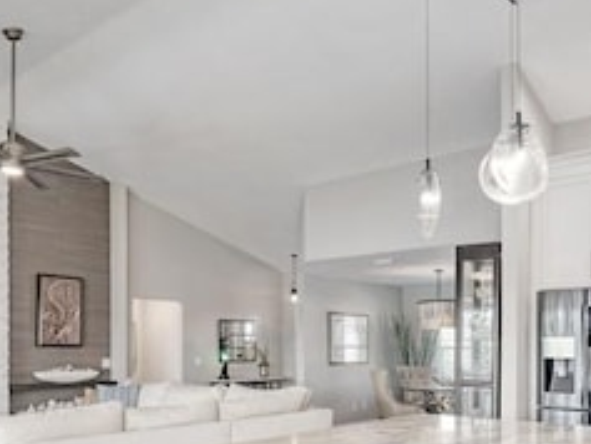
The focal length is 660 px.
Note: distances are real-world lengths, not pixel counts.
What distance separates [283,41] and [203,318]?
209 inches

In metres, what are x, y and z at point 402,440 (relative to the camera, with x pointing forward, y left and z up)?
(2.67, -0.46, -0.93)

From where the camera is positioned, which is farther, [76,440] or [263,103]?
[263,103]

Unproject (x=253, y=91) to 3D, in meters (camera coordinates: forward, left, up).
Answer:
(6.22, 0.37, 1.10)

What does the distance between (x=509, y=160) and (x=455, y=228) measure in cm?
411

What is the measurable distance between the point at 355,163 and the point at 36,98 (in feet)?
11.2

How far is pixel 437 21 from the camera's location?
491 cm

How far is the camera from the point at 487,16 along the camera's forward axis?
4.77m

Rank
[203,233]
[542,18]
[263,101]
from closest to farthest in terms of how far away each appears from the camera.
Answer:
[542,18] → [263,101] → [203,233]

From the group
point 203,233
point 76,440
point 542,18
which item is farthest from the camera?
point 203,233

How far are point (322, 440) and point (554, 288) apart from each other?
3.02 m

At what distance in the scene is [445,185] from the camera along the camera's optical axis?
7025mm

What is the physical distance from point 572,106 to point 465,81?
0.87 metres

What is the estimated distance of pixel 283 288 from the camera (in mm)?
11041

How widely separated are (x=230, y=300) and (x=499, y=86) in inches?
226

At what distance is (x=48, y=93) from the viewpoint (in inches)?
277

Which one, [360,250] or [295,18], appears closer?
[295,18]

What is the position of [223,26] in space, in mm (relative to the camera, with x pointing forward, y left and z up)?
(5394, 539, 1417)

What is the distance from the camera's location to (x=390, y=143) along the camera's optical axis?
23.1ft

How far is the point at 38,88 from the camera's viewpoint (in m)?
6.96

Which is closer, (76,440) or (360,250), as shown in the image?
(76,440)

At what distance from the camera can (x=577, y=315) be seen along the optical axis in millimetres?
4837

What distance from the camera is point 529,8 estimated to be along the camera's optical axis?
14.8 feet
